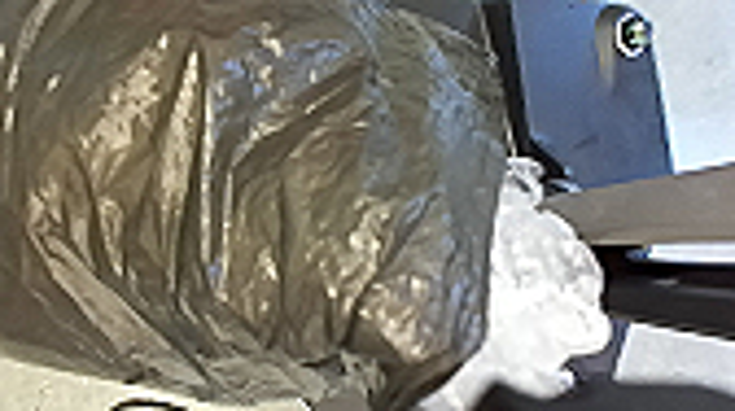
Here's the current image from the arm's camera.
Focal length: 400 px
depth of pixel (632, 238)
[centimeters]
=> About 18.7 centimeters from the camera.
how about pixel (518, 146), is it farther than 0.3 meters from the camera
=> yes
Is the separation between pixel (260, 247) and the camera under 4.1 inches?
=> no
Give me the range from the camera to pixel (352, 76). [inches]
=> About 5.7 inches.
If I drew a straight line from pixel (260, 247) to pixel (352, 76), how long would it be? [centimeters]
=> Approximately 6.9 centimeters.
